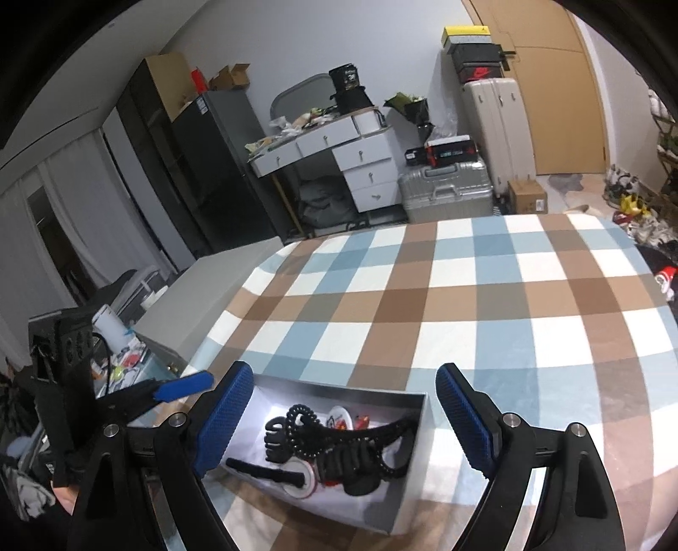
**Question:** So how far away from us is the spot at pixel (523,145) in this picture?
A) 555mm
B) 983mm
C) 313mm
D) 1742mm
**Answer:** B

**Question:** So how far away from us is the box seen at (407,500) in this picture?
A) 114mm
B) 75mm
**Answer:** A

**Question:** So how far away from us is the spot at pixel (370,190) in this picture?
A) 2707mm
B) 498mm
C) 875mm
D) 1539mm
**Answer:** D

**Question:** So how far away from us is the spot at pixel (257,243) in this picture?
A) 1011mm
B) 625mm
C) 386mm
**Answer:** B

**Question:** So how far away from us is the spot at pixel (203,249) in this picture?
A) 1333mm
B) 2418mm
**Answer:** B

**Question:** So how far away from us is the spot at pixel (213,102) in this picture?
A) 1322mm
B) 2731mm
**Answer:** A

